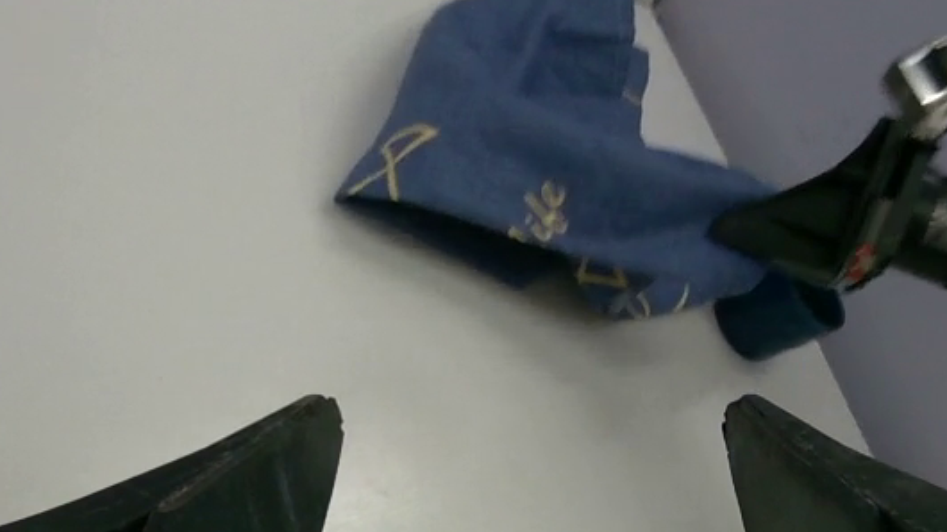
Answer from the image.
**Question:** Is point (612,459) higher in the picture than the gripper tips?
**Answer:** no

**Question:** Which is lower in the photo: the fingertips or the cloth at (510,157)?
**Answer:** the fingertips

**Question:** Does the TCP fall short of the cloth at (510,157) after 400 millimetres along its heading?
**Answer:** no

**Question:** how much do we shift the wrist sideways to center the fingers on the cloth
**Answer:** 25 millimetres left

